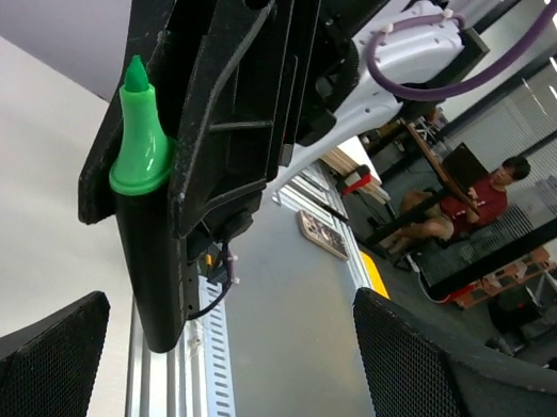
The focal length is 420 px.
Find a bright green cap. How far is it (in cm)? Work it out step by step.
Position in the image: (142, 167)
Edge pixels: (137, 194), (150, 84)
Size in the image = √((150 − 137)² + (194 − 84)²) = 111 px
Real size ≈ 2.5 cm
Distance from the camera = focal length × real size ÷ size in the image = 420 × 2.5 ÷ 111 = 9.5 cm
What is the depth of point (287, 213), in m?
0.843
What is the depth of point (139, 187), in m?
0.100
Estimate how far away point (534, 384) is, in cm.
6.7
